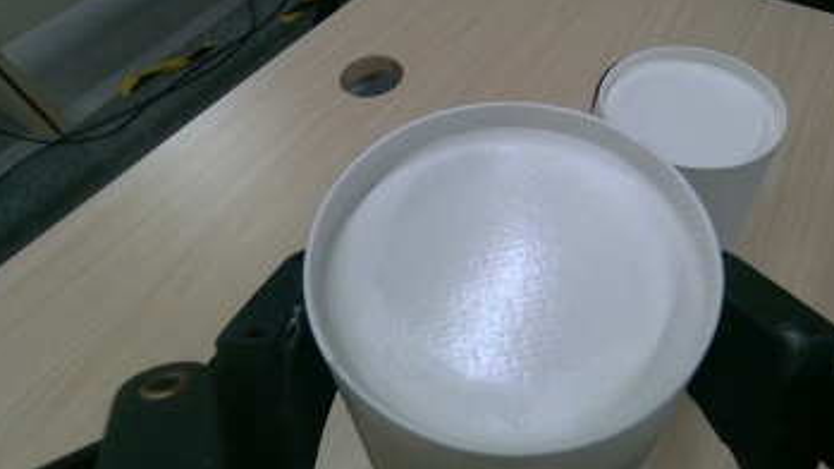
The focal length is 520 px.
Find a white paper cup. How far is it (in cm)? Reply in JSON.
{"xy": [687, 99], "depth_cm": 15.4}
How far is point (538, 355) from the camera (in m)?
0.070
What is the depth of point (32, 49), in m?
1.419
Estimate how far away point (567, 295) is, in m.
0.075
